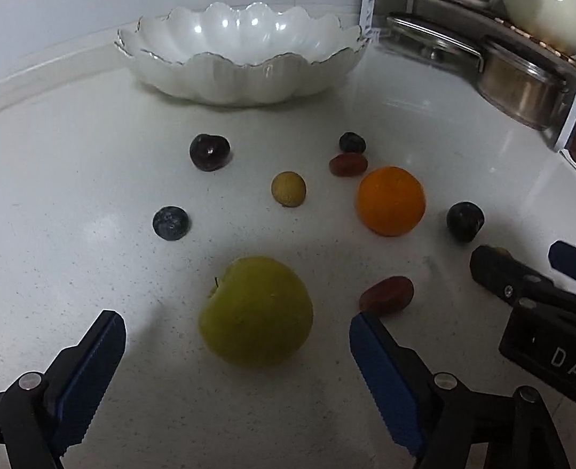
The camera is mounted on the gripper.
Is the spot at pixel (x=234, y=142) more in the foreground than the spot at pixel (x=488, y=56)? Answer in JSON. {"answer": true}
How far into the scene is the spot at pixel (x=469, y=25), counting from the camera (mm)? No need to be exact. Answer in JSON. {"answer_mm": 506}
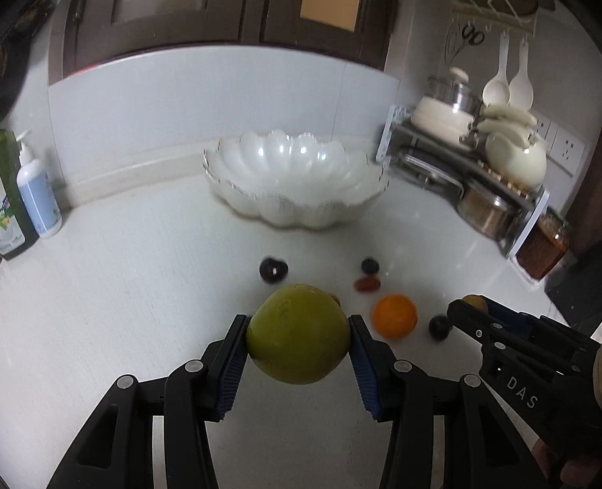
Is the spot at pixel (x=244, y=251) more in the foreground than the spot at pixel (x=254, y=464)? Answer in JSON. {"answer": false}
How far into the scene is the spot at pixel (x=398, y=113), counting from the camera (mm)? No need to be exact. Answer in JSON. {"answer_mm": 492}
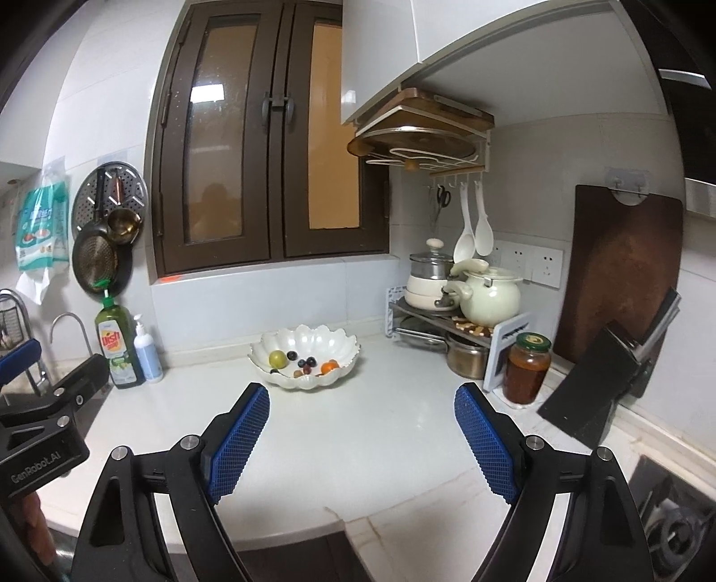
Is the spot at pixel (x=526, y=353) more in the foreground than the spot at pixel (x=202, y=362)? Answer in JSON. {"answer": true}
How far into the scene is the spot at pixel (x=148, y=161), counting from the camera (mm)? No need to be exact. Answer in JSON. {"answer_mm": 520}
